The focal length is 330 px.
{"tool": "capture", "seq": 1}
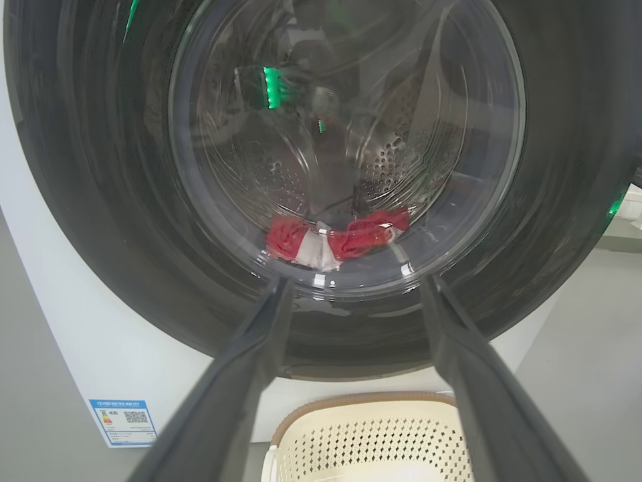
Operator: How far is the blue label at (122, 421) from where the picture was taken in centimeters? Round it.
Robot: 46 cm, roughly.
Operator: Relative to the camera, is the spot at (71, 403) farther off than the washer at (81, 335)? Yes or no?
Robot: yes
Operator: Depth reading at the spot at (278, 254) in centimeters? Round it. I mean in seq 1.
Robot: 38 cm, roughly.
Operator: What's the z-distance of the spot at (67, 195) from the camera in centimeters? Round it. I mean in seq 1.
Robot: Roughly 27 cm.
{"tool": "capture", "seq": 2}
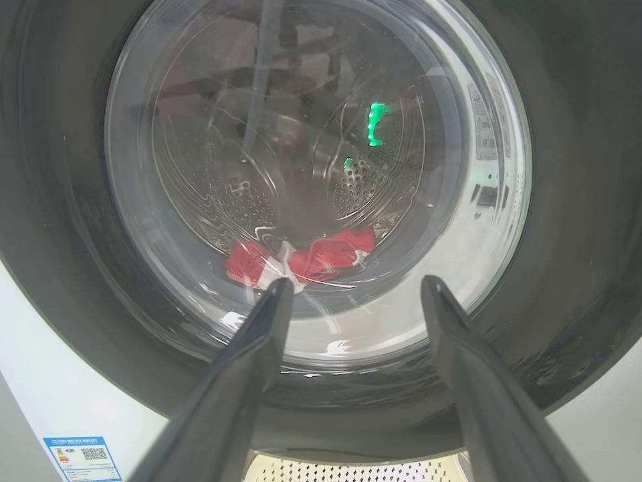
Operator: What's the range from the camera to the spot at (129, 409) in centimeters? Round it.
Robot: Around 40 cm.
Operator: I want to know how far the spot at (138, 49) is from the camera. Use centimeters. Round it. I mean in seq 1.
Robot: Depth: 25 cm.
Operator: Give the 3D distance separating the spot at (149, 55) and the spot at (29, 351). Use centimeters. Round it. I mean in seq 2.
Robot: Best guess: 32 cm.
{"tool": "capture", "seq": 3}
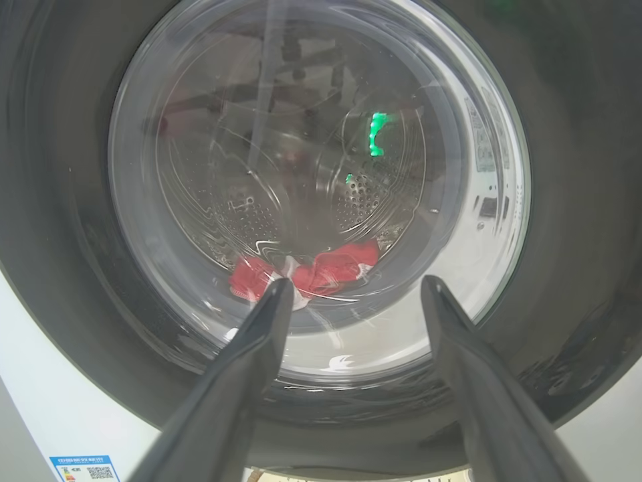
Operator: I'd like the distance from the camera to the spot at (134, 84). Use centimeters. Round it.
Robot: Somewhere near 28 cm.
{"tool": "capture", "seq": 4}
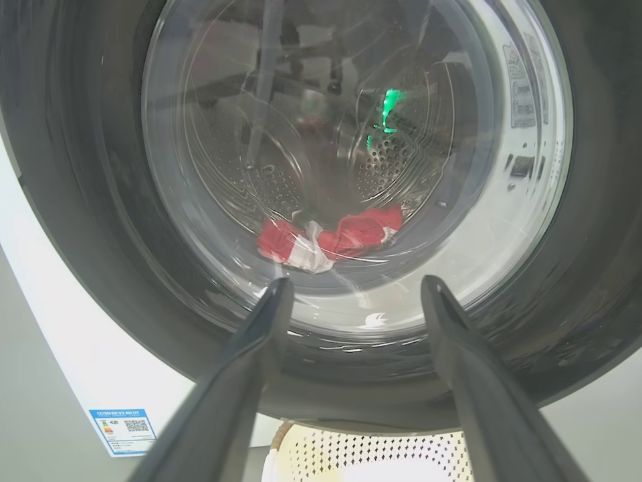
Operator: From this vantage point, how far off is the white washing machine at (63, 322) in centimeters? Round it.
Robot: It's roughly 37 cm from the lens.
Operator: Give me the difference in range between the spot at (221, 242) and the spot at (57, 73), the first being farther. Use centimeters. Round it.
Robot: About 12 cm.
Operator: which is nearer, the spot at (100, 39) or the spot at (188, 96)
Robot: The closer one is the spot at (100, 39).
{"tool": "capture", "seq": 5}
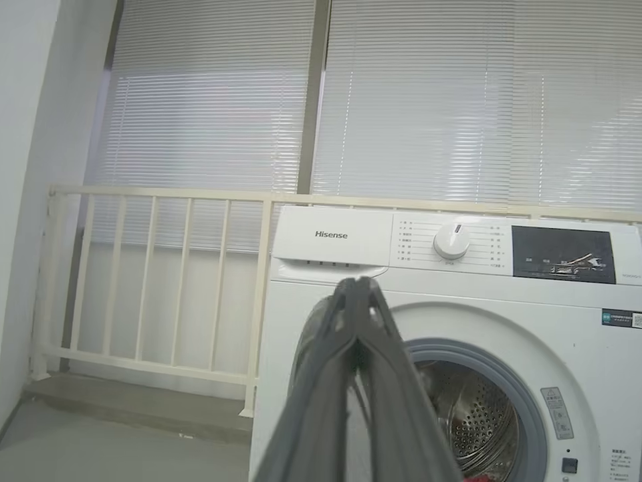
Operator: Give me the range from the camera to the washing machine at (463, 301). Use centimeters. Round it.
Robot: Estimated at 48 cm.
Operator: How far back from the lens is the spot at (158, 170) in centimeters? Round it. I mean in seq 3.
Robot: The spot at (158, 170) sits about 32 cm away.
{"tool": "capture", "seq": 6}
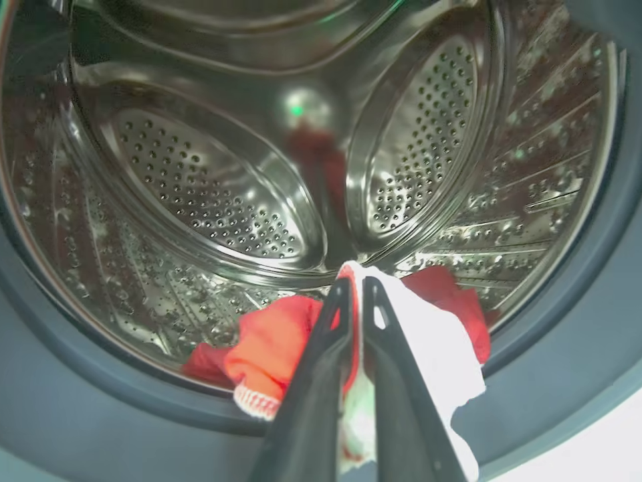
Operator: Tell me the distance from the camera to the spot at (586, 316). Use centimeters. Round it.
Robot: The depth is 16 cm.
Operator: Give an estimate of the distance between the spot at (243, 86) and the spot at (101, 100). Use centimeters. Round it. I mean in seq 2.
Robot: I get 11 cm.
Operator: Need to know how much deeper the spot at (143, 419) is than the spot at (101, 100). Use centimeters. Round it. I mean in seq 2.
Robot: 14 cm more distance.
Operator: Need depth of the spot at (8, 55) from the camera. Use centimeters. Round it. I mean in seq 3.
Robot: Estimated at 22 cm.
